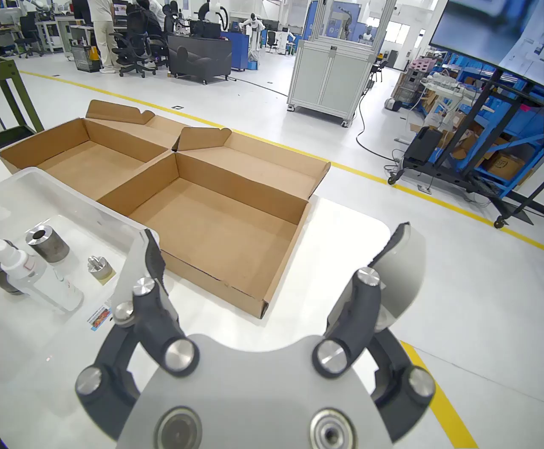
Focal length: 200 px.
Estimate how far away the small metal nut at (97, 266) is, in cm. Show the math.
Actual size ~ 3.8 cm
Opposite edges: (90, 256), (106, 277)
Size in the image = sqrt((106 - 90)**2 + (277 - 256)**2) = 26 px
Depth = focal length * actual size / size in the image = 200 * 3.8 / 26 = 29.2 cm
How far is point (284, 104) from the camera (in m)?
3.17
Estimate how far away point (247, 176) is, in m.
0.43
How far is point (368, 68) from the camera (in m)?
2.24
